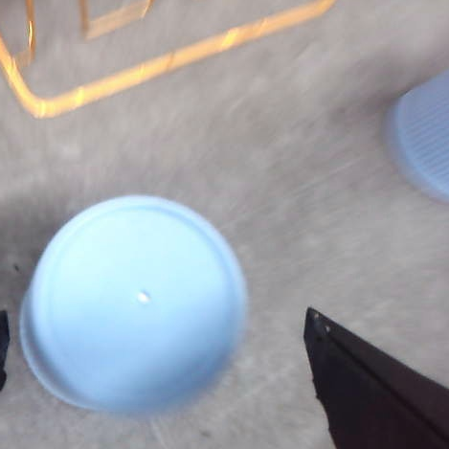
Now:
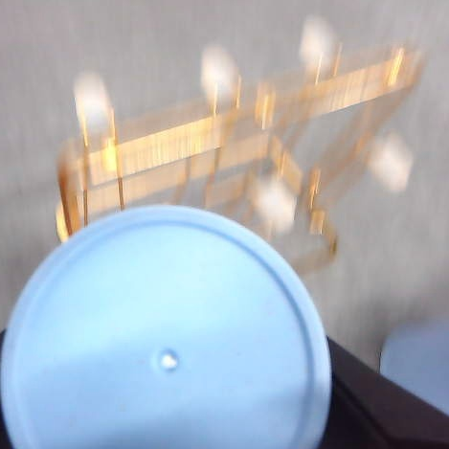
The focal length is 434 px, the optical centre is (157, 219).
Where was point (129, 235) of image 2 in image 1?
moved
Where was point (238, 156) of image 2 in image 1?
out of view
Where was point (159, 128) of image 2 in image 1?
out of view
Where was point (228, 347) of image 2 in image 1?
moved
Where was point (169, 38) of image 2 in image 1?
out of view
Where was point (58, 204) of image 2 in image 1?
out of view
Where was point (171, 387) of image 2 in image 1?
moved
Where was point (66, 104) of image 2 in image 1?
out of view
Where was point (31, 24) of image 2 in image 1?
out of view
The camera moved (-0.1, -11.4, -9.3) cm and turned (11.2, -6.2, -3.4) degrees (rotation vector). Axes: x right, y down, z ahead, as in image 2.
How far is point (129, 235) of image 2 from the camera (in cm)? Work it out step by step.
In image 1: it moved, so can't triangulate
Depth by eye ≈ 9.0 cm
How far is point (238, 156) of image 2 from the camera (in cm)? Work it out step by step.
In image 1: out of view, so can't triangulate
Depth by eye ≈ 43.6 cm
